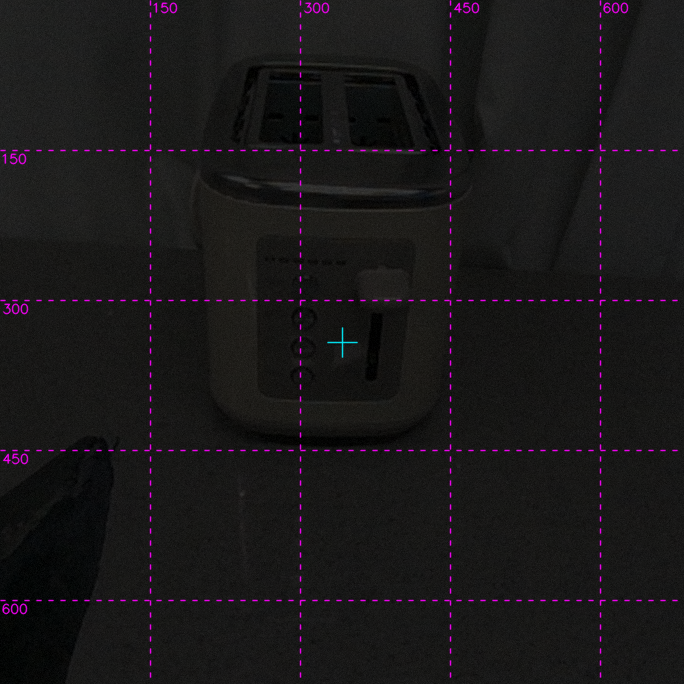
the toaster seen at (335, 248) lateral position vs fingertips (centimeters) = 1.8 to the left
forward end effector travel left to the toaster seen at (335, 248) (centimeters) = 28.8
